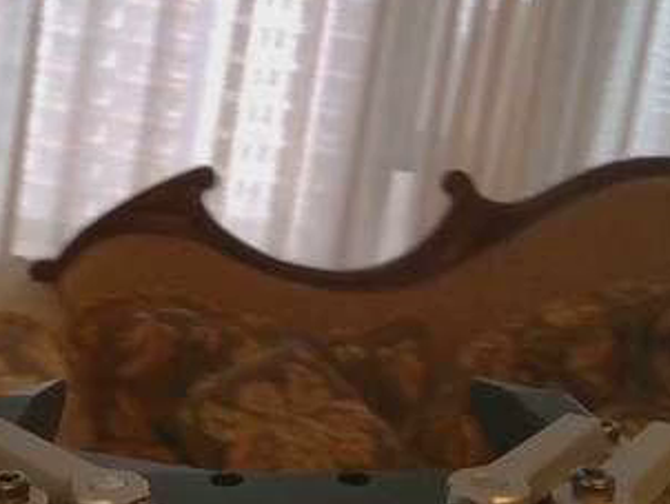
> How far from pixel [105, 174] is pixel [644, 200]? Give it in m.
1.40
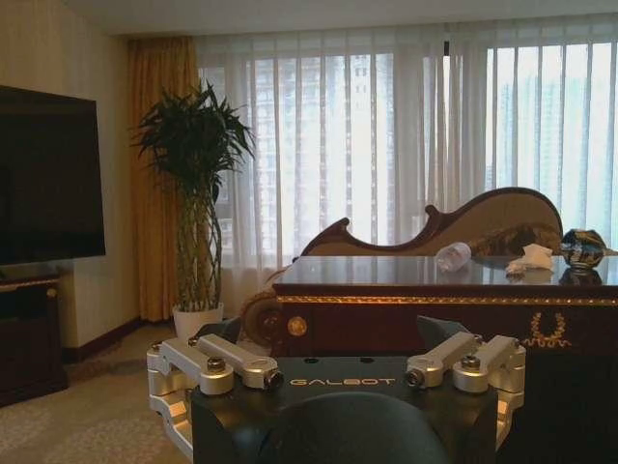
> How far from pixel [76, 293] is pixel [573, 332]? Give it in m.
2.66
